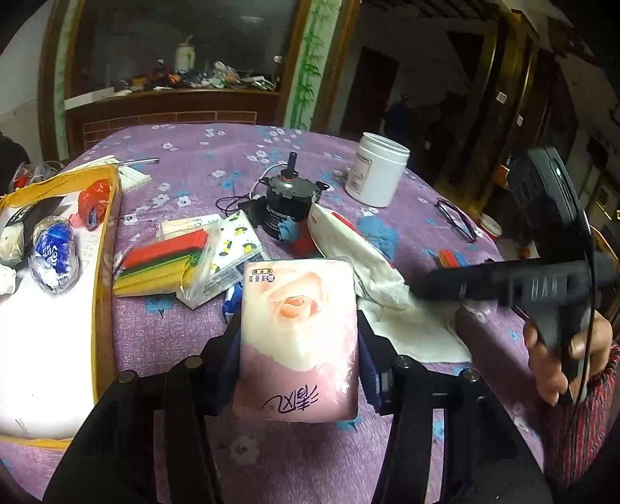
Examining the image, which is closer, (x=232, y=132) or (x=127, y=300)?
(x=127, y=300)

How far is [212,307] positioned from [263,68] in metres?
1.31

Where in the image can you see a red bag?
[93,202]

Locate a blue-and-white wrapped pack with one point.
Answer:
[52,252]

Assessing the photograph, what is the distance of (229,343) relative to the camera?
0.290ft

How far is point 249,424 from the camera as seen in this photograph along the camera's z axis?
0.382 ft

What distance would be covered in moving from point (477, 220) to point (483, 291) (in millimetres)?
2475

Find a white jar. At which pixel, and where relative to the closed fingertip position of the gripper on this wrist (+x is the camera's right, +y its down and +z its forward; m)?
(376, 175), offset (0.121, -0.156, 0.210)

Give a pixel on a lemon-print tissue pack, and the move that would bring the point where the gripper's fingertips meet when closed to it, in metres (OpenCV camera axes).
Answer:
(229, 252), offset (-0.047, -0.036, 0.031)

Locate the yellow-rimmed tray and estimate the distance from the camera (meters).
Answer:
(103,271), 0.137 meters

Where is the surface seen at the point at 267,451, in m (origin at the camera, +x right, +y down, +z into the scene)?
(-0.017, 0.117, 0.105)

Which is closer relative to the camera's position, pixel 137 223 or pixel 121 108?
pixel 137 223

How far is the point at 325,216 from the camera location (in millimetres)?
178

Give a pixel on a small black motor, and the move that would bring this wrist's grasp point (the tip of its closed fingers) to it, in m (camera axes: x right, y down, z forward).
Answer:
(289, 206), offset (-0.008, -0.082, 0.102)

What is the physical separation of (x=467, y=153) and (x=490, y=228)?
0.78 m

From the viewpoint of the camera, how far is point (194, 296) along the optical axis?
0.492 feet

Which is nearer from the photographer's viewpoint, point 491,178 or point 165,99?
point 165,99

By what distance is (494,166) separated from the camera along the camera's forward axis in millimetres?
1430

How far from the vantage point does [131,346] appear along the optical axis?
13.3 cm

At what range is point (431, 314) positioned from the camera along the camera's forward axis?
0.21 metres

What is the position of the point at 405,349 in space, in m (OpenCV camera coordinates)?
(0.089, 0.078, 0.171)

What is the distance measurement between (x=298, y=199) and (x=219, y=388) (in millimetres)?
190

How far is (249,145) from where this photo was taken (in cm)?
48.0
